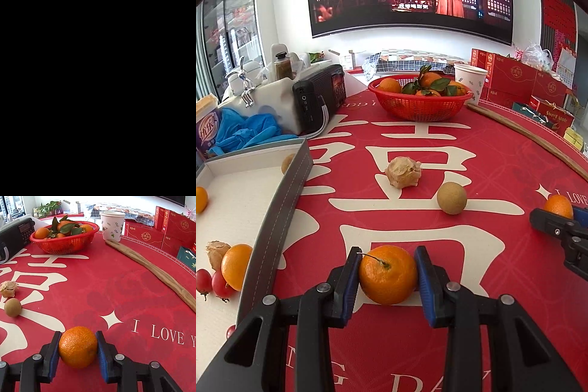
[request] Depth order question: does the stemless mandarin at x=78, y=347 come after the point at x=52, y=319 going away from the camera?
[reply] no
[request] How far does the point at x=87, y=254 lie from the point of view of this shot?
[reply] Approximately 255 millimeters.
[request] Please estimate how far the point at x=105, y=204 lies from the stemless mandarin at x=78, y=347.
[reply] Straight line: 1706 millimeters.
[request] what is distance of the point at x=133, y=276 to the camera
[reply] I'd estimate 205 millimeters.
[request] Give the depth of the point at x=105, y=204 relative to the camera.
[reply] 1256 millimeters or so.
[request] what depth is the point at x=11, y=256 at
[reply] 261 millimeters.
